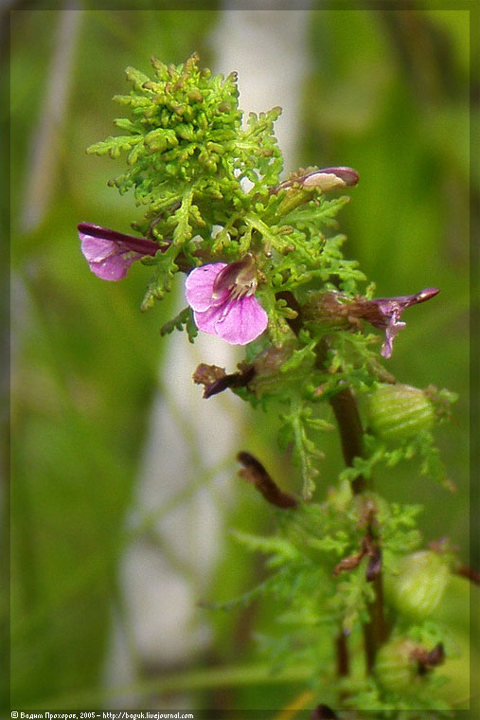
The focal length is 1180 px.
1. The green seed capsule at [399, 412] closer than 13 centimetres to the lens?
no
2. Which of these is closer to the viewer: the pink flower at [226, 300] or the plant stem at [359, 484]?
the pink flower
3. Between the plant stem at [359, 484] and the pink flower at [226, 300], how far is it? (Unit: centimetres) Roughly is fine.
roughly 4 centimetres
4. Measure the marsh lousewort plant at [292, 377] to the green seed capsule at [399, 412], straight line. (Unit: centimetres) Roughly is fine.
roughly 2 centimetres
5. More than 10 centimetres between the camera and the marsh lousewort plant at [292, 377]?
yes
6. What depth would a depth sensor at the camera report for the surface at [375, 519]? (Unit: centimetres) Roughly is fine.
roughly 18 centimetres
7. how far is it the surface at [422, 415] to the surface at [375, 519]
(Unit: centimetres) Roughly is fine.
roughly 2 centimetres
